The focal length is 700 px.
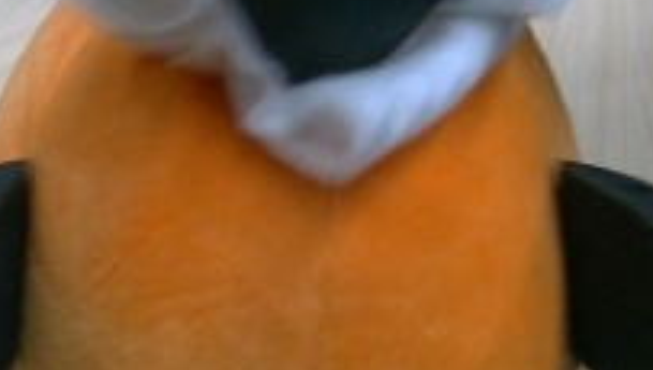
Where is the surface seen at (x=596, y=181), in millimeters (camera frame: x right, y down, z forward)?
(32, -1, 89)

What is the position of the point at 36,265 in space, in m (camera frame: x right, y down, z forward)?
(-0.033, 0.009, 0.077)

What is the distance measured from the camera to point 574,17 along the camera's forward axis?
323mm

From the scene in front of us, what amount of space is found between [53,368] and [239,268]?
25 millimetres

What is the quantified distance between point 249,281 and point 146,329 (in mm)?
12

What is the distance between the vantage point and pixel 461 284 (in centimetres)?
7.5

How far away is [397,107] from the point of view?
7.1 cm

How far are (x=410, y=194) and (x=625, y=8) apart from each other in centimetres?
30.1

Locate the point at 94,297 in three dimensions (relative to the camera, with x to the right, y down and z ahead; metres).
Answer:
(-0.025, 0.012, 0.072)

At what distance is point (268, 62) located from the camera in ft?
0.22

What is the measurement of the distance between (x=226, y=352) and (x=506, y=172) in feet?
0.12

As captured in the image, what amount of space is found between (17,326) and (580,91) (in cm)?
25.2

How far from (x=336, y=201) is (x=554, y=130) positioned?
39 millimetres

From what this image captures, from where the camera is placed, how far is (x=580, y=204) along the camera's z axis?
0.09m

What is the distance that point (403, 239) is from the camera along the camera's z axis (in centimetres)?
7.2

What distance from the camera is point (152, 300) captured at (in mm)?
70

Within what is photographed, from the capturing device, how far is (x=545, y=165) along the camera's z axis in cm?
9.0

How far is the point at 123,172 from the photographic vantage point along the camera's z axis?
2.85 inches
